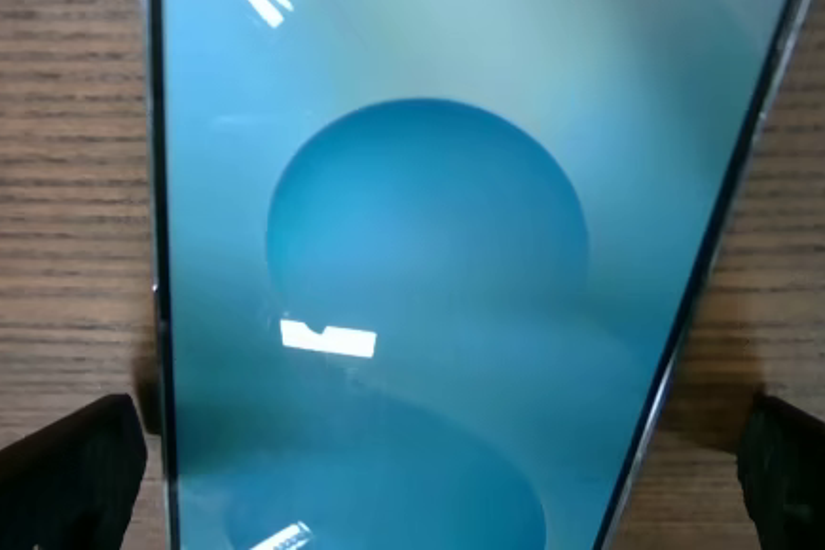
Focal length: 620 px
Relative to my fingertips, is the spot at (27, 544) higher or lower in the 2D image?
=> The spot at (27, 544) is lower in the 2D image.
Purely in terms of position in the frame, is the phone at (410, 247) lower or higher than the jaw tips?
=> The phone at (410, 247) is higher in the frame.
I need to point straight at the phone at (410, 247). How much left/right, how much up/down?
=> 0.4 cm left and 3.2 cm up, then it's aligned.
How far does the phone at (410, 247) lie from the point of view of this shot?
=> I'd estimate 8.2 cm.
